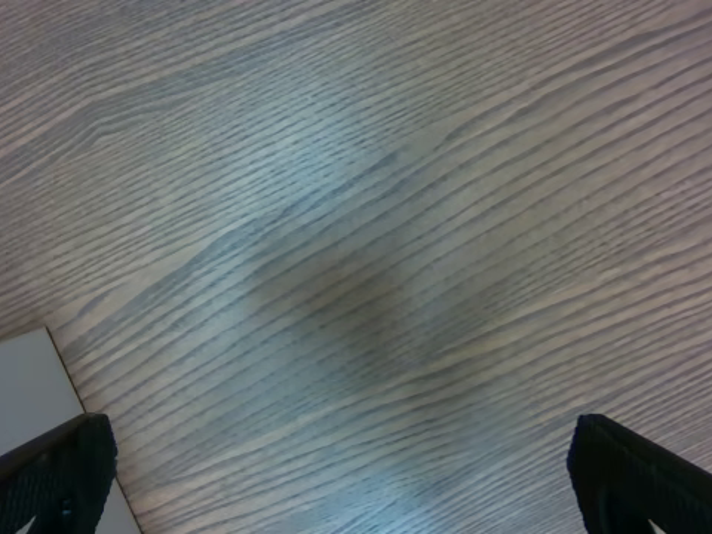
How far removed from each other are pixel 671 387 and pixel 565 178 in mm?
146

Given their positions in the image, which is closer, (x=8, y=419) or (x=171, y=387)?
(x=8, y=419)

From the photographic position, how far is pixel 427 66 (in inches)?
11.07

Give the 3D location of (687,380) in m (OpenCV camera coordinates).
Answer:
(0.205, 0.070, 0.306)

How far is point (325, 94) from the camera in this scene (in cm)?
27.8

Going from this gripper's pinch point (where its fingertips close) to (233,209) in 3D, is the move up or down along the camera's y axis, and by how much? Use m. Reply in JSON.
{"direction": "up", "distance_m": 0.068}

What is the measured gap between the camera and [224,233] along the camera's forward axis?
0.280m

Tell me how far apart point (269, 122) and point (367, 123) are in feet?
0.187

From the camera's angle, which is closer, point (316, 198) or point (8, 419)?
point (8, 419)

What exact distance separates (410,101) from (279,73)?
78 millimetres

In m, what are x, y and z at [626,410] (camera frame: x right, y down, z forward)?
(0.167, 0.089, 0.305)

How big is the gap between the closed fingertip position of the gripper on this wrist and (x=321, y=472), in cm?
22.1

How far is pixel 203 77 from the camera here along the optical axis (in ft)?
0.896

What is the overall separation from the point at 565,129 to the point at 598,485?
0.249 metres

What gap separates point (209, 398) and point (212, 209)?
4.46 inches

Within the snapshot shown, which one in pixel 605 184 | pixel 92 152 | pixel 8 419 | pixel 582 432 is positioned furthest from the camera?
pixel 605 184

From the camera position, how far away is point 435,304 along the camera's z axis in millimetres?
292

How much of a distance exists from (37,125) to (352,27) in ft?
0.627

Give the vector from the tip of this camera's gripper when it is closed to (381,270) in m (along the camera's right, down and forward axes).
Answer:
(0.020, -0.032, 0.193)

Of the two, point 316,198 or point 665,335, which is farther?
point 665,335

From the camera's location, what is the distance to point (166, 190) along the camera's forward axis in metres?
0.276

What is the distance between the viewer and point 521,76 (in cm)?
28.5

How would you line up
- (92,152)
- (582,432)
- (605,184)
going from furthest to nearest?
(605,184) → (92,152) → (582,432)

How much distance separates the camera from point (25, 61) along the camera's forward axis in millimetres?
266

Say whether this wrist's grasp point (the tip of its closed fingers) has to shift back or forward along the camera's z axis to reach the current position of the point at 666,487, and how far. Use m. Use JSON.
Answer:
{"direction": "back", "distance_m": 0.025}

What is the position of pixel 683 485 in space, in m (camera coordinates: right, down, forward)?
(0.045, 0.030, 0.068)

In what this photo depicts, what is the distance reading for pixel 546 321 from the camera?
297mm
